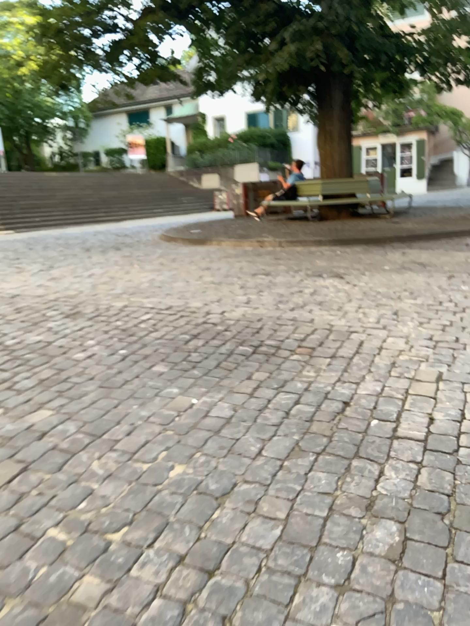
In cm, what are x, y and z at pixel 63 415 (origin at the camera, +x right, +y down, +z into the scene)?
(-85, 54, 261)

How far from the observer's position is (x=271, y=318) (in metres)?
3.96

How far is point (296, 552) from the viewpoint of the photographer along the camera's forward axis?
1659 millimetres

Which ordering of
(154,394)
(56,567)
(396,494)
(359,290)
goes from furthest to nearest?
(359,290), (154,394), (396,494), (56,567)

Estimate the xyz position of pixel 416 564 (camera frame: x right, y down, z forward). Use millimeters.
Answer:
(554, 788, 1596)

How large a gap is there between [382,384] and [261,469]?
40.4 inches

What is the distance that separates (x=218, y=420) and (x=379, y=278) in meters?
2.67

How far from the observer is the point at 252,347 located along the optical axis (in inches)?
136

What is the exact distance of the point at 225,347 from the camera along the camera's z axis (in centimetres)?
346

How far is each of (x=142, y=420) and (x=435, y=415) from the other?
1.40 meters

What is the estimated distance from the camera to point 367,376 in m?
2.92

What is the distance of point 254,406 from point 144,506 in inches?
34.7

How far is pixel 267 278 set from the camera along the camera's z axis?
489 cm

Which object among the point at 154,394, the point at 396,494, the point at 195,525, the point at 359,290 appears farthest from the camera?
the point at 359,290

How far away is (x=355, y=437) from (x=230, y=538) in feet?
2.69

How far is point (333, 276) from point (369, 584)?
3.52m

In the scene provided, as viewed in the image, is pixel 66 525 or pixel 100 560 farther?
pixel 66 525

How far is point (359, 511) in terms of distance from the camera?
1847mm

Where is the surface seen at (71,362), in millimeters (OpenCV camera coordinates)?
(-1036, 355, 3334)

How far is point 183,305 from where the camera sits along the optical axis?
4309 mm

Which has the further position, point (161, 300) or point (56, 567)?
point (161, 300)

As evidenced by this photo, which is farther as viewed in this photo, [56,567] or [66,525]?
[66,525]

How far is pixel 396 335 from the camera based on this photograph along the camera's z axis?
3555 millimetres
